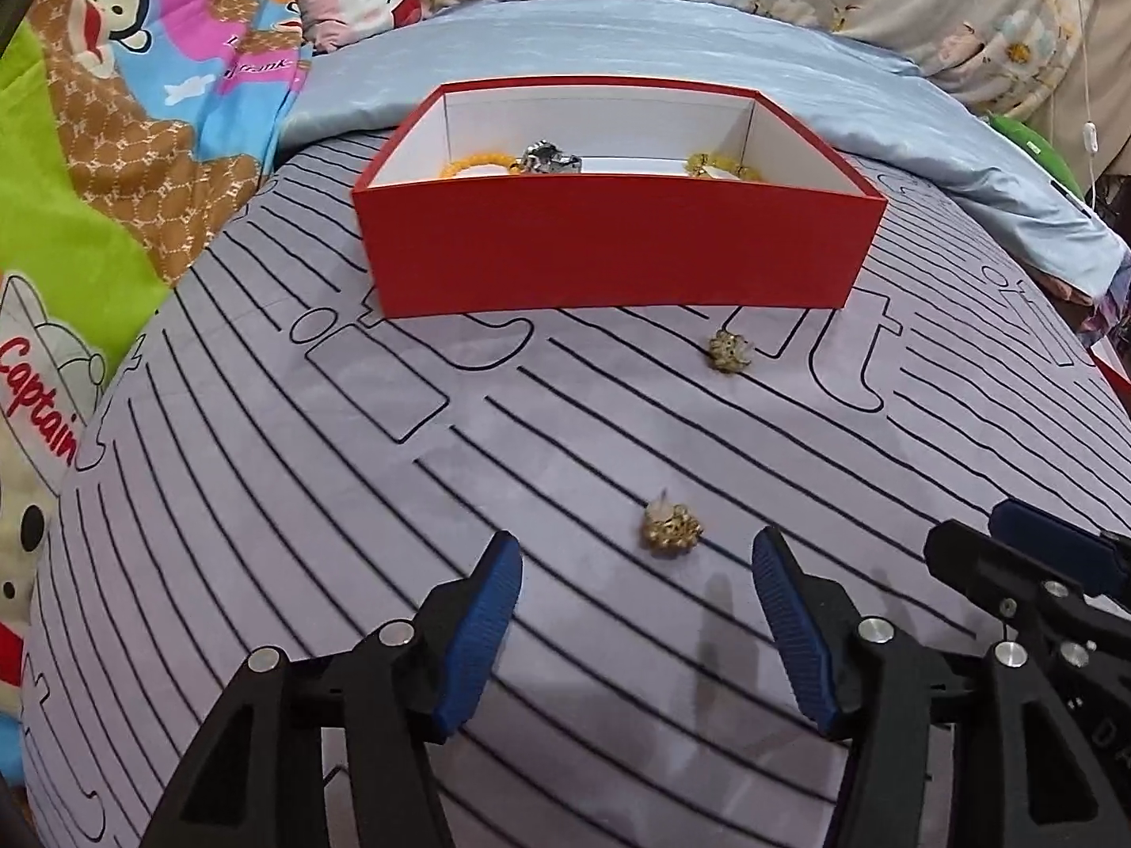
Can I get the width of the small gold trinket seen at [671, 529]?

0.020 m

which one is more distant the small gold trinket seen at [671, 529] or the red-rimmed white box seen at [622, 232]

the red-rimmed white box

